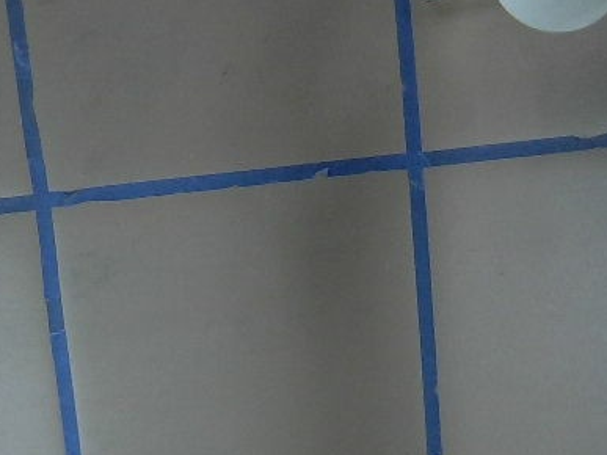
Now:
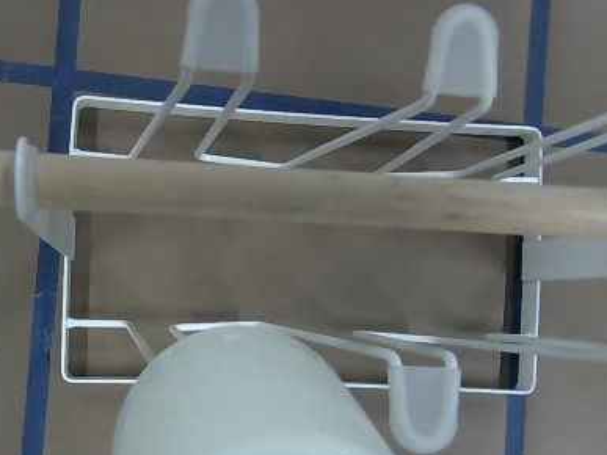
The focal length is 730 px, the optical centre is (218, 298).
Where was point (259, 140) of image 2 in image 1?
out of view
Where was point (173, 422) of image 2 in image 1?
out of view
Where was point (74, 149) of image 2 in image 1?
out of view
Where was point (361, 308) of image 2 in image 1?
out of view
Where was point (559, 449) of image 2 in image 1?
out of view
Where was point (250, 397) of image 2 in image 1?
out of view
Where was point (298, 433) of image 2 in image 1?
out of view
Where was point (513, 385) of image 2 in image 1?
out of view
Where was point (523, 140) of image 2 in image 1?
out of view
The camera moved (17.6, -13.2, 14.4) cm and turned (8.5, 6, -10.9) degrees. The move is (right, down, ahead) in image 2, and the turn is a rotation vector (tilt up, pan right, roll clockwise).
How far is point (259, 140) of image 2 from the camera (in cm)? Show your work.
Same point in image 1: out of view, so can't triangulate
Estimated depth ~ 35.7 cm
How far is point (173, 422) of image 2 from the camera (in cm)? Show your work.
Same point in image 1: out of view, so can't triangulate
Estimated depth ~ 15.3 cm
